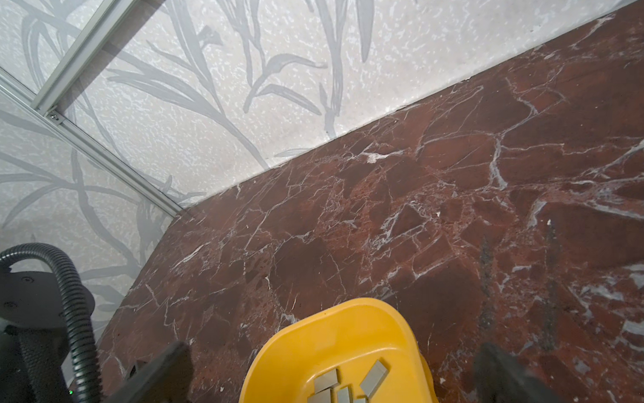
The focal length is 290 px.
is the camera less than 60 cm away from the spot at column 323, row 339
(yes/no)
Yes
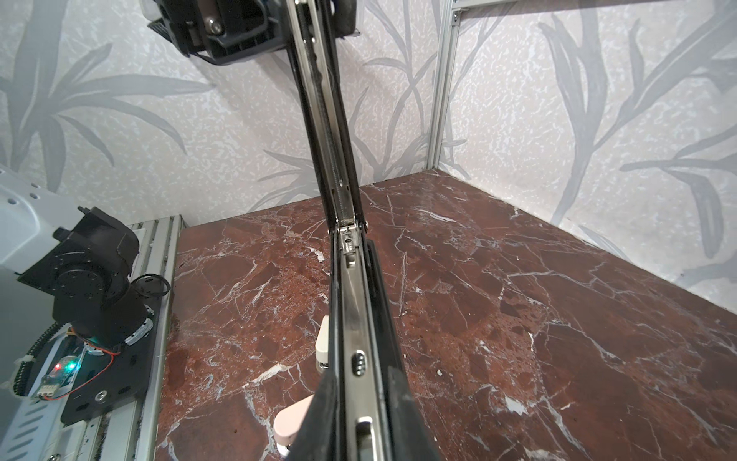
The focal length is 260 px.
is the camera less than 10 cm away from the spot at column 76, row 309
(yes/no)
No
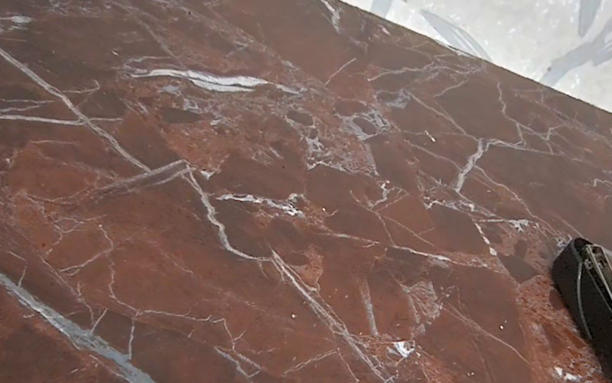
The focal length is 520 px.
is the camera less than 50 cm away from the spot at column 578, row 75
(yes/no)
No
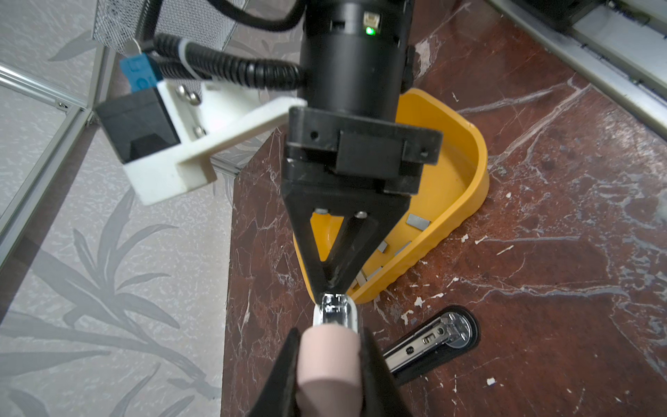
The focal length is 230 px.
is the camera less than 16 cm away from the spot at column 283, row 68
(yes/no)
Yes
